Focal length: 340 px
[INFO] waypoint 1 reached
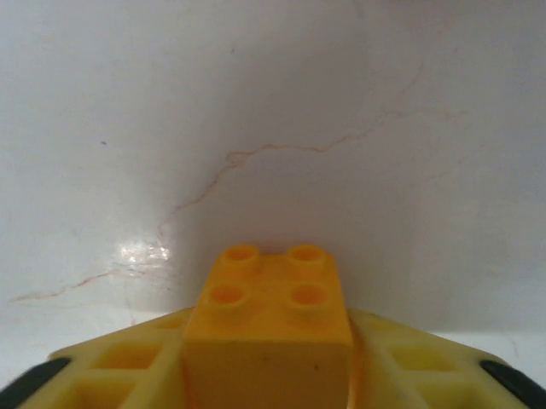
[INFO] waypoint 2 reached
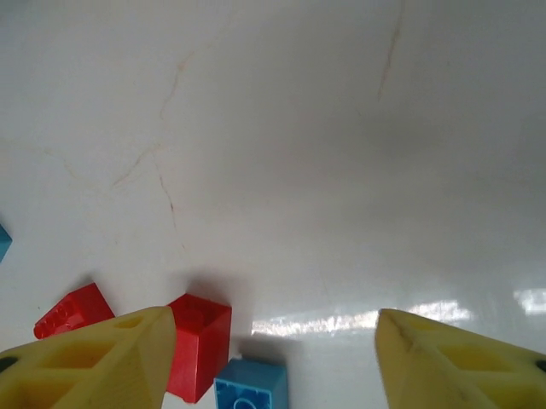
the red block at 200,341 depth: 16 cm
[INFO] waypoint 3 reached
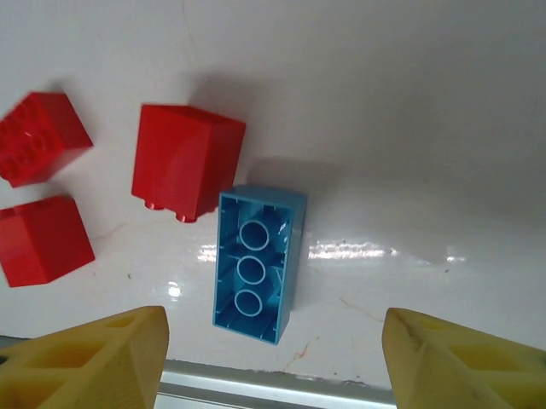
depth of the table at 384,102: 13 cm
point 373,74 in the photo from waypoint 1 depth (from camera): 7 cm
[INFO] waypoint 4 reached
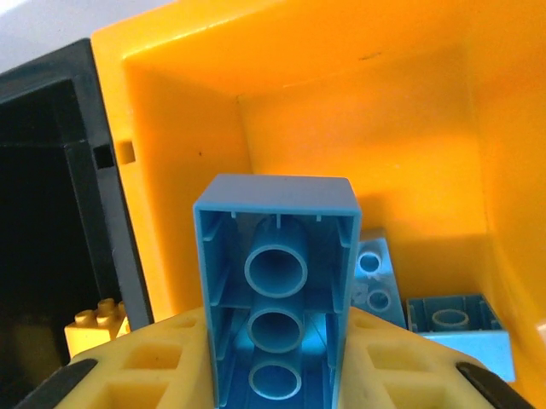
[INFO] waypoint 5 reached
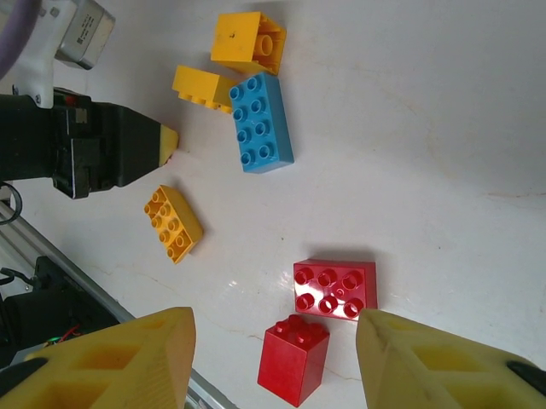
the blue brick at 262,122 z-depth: 22 cm
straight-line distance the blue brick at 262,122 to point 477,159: 13 cm
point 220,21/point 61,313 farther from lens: point 61,313
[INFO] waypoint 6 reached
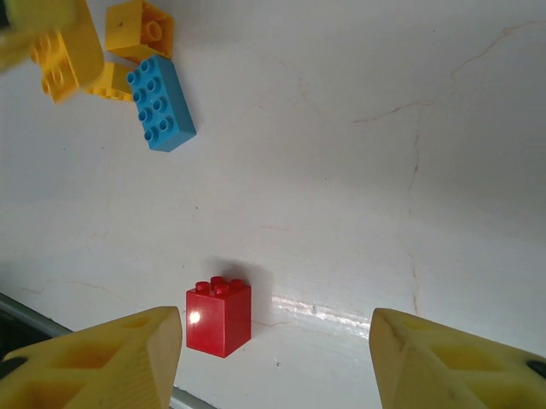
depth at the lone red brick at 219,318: 21 cm
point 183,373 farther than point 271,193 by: 4 cm
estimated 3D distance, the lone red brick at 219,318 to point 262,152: 11 cm
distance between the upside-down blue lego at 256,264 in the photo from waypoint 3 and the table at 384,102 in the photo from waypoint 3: 9 cm
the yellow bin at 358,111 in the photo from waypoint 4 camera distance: 15 cm
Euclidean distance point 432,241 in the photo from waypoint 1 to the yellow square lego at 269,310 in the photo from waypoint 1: 5 cm
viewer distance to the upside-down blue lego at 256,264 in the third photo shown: 15 cm
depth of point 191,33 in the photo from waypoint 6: 25 cm
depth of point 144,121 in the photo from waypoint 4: 10 cm
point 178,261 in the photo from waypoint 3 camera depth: 18 cm
